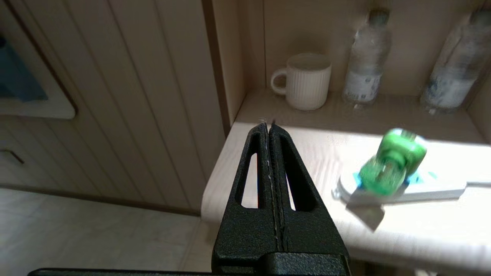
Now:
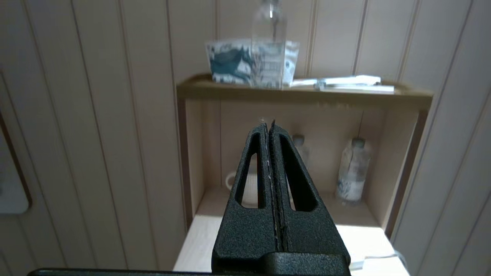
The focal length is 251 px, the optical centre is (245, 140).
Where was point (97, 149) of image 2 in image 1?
[121, 48]
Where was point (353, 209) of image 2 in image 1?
[446, 119]
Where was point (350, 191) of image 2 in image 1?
[447, 94]
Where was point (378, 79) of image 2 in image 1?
out of view
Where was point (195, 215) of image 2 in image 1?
[233, 124]
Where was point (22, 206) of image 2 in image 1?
[69, 112]
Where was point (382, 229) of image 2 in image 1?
[490, 148]
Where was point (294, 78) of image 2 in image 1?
out of view
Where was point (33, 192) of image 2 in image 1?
[74, 98]
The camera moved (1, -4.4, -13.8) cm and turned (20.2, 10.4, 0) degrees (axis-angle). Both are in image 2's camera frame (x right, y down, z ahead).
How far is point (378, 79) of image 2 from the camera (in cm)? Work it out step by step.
In image 1: out of view, so can't triangulate
Estimated depth ≈ 55.8 cm
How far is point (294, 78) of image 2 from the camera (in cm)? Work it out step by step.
In image 1: out of view, so can't triangulate
Estimated depth ≈ 66.6 cm
